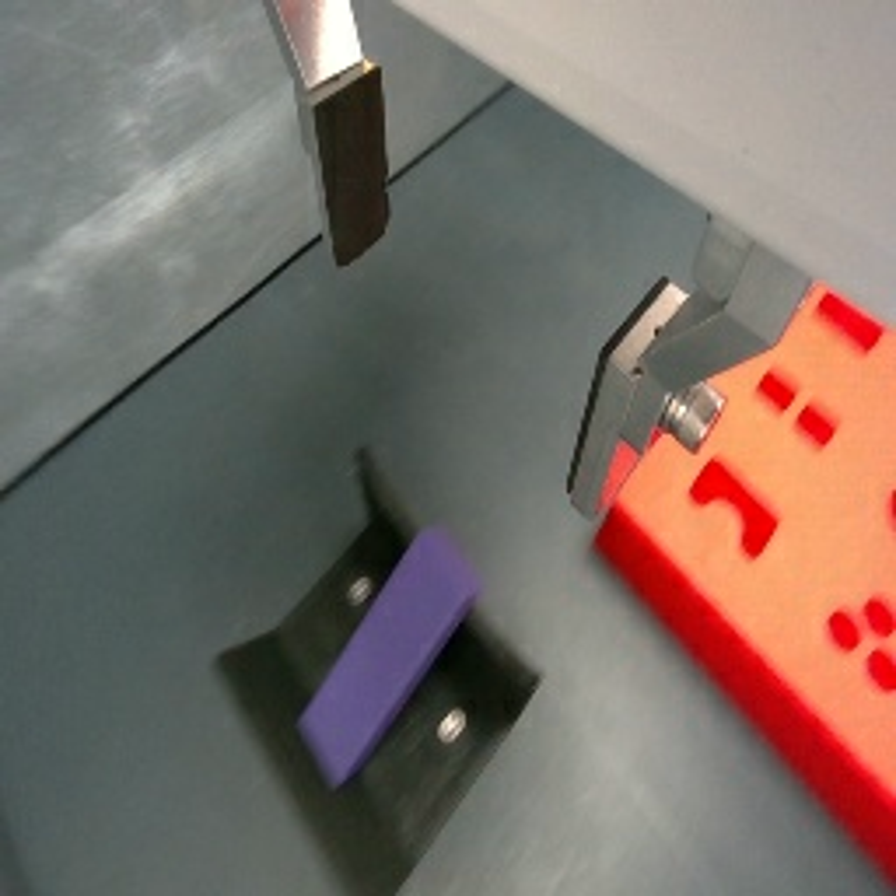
the block at (432, 589) depth from viewpoint (inches): 9.7
the block at (432, 589) width across (inches): 1.4
